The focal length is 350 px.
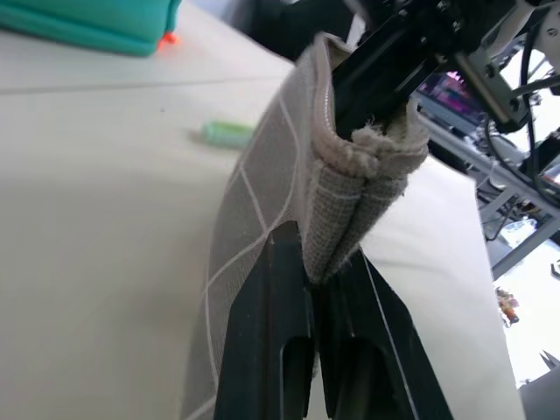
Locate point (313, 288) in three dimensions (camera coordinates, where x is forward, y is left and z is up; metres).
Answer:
(0.067, -0.007, -0.015)

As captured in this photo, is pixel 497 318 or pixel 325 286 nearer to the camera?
pixel 325 286

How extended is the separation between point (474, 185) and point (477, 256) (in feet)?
0.976

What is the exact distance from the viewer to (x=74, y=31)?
1.041 ft

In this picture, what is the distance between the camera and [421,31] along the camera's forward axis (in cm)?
13.6

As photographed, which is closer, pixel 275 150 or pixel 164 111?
pixel 275 150

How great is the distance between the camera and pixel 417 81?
0.142 meters

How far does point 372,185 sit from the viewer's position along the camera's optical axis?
0.191 feet

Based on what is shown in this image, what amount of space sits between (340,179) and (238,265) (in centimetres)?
7.7

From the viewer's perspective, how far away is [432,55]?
0.456 feet

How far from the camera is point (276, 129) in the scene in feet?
0.435

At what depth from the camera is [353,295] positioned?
0.063m

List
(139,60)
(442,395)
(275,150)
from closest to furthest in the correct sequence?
(442,395) < (275,150) < (139,60)

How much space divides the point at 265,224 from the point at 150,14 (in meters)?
0.355

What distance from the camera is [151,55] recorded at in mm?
404

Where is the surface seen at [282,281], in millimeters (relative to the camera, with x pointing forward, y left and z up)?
(65, -1, -13)

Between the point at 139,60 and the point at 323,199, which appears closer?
the point at 323,199

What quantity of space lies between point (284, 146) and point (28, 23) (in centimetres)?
30.2

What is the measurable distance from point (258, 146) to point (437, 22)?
0.087m

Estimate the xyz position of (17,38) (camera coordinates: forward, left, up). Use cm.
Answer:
(29.0, 22.0, 14.6)

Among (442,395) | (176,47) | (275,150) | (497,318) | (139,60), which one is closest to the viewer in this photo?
(442,395)

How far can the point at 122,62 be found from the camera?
35.0cm

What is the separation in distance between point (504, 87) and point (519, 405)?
0.695 feet
